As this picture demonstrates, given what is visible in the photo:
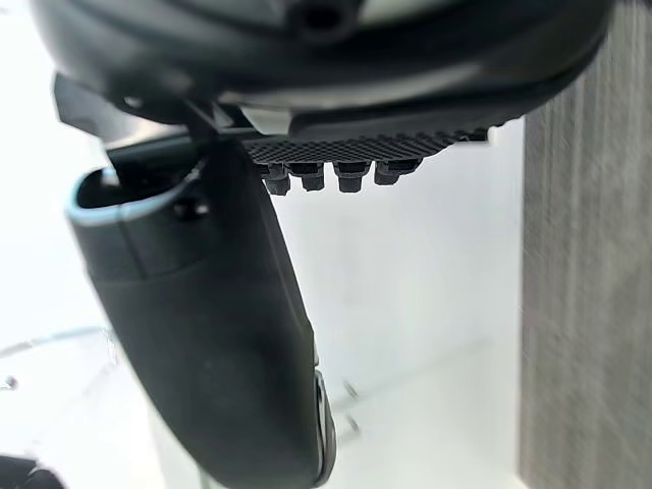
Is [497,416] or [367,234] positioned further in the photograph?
[497,416]

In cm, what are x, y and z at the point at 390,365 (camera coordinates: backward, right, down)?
(-53.2, 10.4, 20.0)

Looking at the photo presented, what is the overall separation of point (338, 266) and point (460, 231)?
27.2cm

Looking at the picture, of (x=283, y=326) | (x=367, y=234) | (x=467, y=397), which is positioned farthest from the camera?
(x=467, y=397)

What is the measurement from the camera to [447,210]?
0.563m

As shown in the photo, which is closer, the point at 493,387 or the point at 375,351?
the point at 375,351

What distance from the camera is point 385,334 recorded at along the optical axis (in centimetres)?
52.1

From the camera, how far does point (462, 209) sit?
22.87 inches

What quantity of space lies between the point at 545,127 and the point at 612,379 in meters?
0.504

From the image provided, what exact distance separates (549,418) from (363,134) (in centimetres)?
89.8

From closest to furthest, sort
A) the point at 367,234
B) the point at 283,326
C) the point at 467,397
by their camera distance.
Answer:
1. the point at 283,326
2. the point at 367,234
3. the point at 467,397

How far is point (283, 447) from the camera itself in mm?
69

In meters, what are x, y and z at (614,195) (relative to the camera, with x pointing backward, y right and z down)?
(-0.535, 0.503, -0.098)

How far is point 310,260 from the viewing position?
44.3 cm

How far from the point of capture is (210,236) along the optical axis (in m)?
0.052

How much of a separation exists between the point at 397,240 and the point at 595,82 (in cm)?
45.6

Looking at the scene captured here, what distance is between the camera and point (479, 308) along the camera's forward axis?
632mm

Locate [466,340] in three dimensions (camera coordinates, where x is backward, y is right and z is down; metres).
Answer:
(-0.622, 0.275, 0.184)

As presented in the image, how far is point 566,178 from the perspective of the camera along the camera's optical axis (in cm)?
59.6

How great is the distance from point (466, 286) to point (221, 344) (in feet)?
2.044

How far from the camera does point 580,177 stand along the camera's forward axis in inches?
22.71

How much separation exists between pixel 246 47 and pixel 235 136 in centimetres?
2.0

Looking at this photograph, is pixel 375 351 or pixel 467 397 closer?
pixel 375 351
